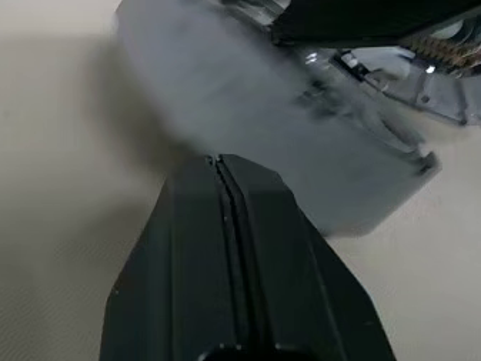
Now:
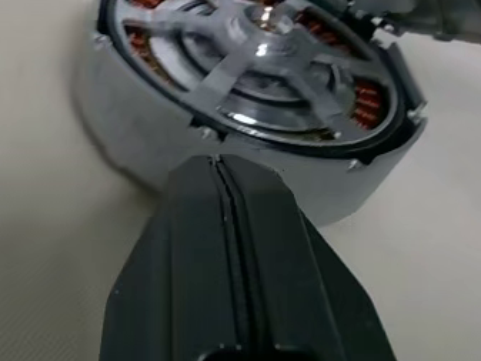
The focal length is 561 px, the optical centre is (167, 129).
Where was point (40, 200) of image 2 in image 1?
[41, 223]
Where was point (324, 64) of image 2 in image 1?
moved
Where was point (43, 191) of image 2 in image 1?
[44, 215]
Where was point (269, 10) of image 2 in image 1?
moved
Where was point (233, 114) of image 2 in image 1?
moved
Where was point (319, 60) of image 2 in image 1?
moved
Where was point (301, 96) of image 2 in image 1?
moved
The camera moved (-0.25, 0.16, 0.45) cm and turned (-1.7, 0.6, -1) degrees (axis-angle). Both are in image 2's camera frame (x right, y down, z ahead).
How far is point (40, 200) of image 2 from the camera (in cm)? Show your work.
In image 1: (41, 223)
Lens distortion: small
Corrected for the turn = (41, 223) rotated by (1.7, -0.6, 1) degrees = (34, 204)
Shift in x = 34 − 40 = -6 px, too small to triangulate
Depth by eye ≈ 12.7 cm
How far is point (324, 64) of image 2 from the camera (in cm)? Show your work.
In image 1: it moved, so can't triangulate
Depth by eye ≈ 14.7 cm
